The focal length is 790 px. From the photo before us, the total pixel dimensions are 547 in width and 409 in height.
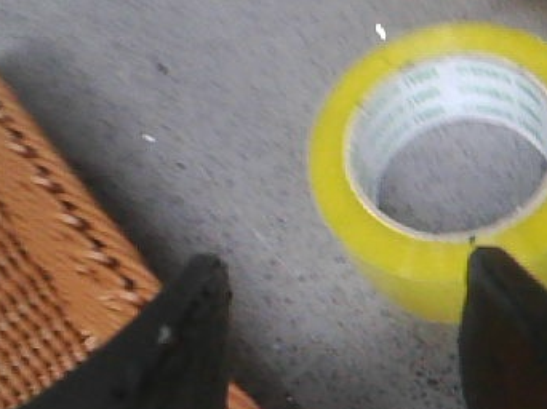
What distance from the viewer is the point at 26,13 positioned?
44.3 centimetres

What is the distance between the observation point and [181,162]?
37.0cm

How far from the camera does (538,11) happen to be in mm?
344

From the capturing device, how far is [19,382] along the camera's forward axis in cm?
33.2

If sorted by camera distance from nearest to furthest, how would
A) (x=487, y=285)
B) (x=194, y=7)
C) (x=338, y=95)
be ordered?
(x=487, y=285), (x=338, y=95), (x=194, y=7)

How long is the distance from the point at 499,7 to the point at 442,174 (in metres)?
0.089

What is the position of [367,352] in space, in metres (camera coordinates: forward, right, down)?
(0.307, 0.036, 0.056)

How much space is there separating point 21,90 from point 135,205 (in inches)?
4.11

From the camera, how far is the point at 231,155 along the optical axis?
0.363m

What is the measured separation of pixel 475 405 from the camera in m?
0.106

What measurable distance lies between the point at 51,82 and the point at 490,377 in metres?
0.357

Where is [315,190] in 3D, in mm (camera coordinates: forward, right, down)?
(290, 16, -5)

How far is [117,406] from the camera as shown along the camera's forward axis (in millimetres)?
74

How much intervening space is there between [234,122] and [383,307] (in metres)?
0.115

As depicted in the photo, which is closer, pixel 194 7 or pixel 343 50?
pixel 343 50

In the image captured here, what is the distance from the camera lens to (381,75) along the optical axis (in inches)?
12.04

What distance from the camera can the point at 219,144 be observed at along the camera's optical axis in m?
0.368

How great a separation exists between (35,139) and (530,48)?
19.1cm

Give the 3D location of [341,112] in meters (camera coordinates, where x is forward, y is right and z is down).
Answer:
(0.304, 0.026, -0.036)

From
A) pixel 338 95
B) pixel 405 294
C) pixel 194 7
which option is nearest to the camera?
pixel 405 294

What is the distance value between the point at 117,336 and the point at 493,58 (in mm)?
238

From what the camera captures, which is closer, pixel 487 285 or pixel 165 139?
pixel 487 285

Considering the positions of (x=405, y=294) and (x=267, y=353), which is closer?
(x=405, y=294)
